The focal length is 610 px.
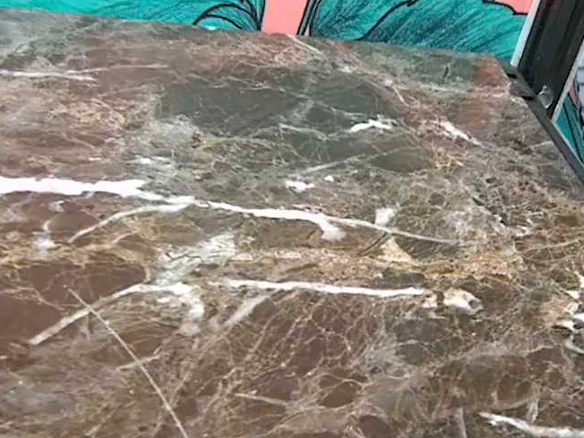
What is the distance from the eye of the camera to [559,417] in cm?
20.7

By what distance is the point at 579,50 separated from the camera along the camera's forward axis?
45.5 cm

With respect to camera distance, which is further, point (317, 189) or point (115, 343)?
point (317, 189)

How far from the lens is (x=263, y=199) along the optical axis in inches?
11.30

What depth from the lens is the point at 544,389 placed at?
217 millimetres

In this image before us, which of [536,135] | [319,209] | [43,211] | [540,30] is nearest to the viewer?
[43,211]

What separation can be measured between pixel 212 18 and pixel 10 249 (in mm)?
242

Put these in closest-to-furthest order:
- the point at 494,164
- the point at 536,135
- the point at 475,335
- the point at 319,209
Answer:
the point at 475,335 → the point at 319,209 → the point at 494,164 → the point at 536,135

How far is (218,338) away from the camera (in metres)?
0.223

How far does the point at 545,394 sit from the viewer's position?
215 mm

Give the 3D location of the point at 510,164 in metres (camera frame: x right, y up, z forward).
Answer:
(0.122, 0.028, 0.333)

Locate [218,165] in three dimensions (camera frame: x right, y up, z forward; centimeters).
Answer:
(-3.1, 2.0, 30.2)

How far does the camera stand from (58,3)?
0.430 m

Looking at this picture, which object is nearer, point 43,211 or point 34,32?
point 43,211

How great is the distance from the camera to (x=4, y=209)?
0.865 feet

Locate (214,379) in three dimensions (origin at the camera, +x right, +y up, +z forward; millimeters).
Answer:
(-26, -52, 210)

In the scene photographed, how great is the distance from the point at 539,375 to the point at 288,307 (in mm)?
102

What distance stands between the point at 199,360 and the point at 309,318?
4.5 centimetres

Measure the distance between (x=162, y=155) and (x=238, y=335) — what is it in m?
0.107

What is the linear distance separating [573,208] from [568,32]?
0.191 m

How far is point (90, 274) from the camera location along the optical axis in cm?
24.2

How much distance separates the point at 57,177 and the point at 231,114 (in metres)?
0.092

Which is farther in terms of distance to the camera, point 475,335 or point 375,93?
point 375,93
